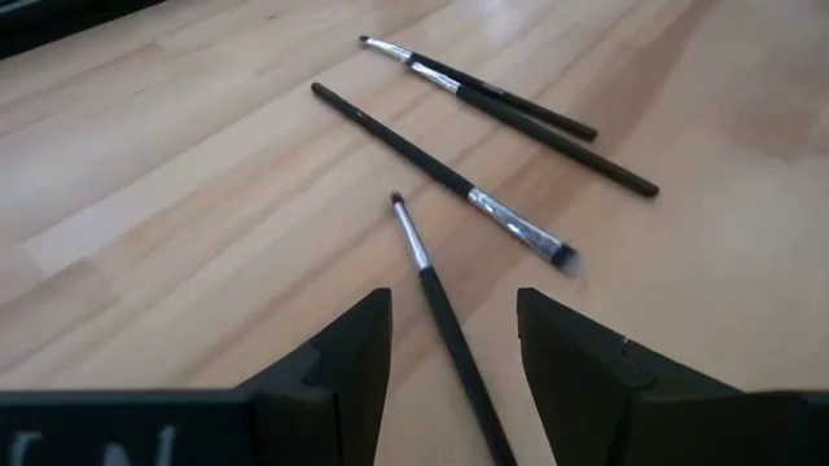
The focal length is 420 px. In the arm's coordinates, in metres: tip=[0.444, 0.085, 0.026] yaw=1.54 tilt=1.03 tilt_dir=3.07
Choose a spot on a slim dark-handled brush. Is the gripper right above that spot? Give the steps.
Slim dark-handled brush: pixel (434, 304)
Going straight down, the gripper lands at: (444, 358)
Gap right in the picture ≈ -0.003 m
Gap up in the picture ≈ 0.018 m
Picture right, in the arm's axes = (cos(yaw), sin(yaw)) = (cos(1.54), sin(1.54)) = (0.031, 1.000)
Picture up, in the arm's axes = (-sin(yaw), cos(yaw)) = (-1.000, 0.031)
Move = gap right × picture right + gap up × picture up = -0.003 × (0.031, 1.000) + 0.018 × (-1.000, 0.031) = (-0.018, -0.002) m
New position = tip + move = (0.444, 0.085) + (-0.018, -0.002) = (0.426, 0.083) m
Length of the move = √((-0.018)² + (-0.002)²) = 0.018 m
Lined up (within 0.02 m)? 0.018 < 0.02, so yes
